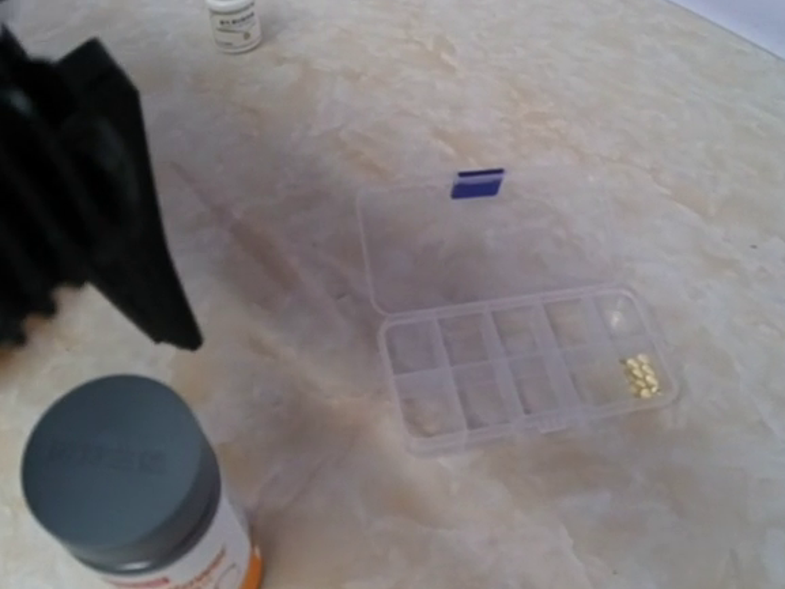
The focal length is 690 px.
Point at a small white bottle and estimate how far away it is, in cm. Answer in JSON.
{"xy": [234, 22], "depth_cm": 43.6}
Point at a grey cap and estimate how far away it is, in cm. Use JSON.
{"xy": [119, 467], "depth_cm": 17.1}
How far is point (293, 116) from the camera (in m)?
0.420
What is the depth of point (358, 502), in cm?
28.1
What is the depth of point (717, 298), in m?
0.352
